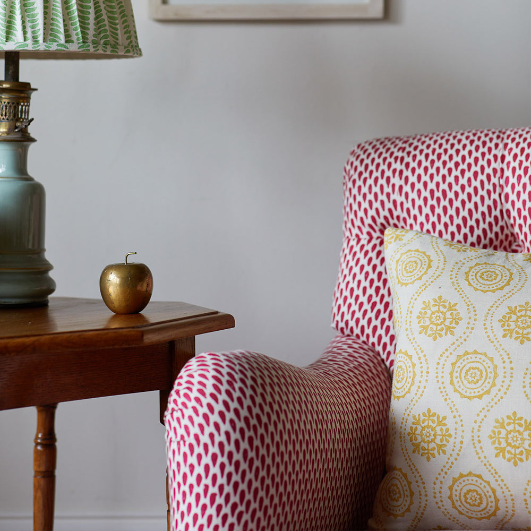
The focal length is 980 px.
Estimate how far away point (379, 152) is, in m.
1.655
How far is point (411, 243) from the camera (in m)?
1.475
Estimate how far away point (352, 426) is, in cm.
138.0
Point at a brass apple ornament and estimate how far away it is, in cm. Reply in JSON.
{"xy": [126, 287], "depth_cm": 144.0}
